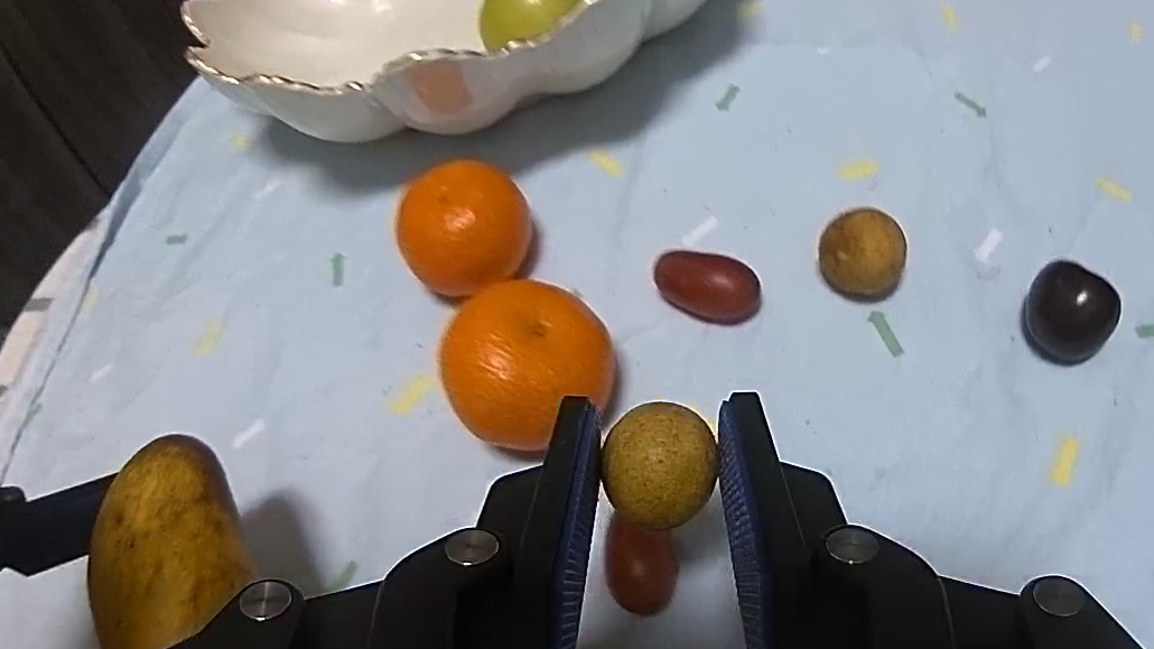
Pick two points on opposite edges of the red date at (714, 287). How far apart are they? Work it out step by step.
Actual span ≈ 3.2 cm
Edges: (655, 280), (761, 293)
Span in the image = sqrt((761 - 655)^2 + (293 - 280)^2) = 107 px
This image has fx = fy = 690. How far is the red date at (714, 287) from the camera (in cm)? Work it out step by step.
Depth = focal length * actual span / span in the image = 690 * 3.2 / 107 = 20.6 cm
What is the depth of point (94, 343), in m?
0.23
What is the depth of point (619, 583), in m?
0.15
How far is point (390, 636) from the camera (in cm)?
6.1
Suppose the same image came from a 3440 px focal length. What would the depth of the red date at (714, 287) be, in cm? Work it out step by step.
Depth = focal length * actual span / span in the image = 3440 * 3.2 / 107 = 102.9 cm
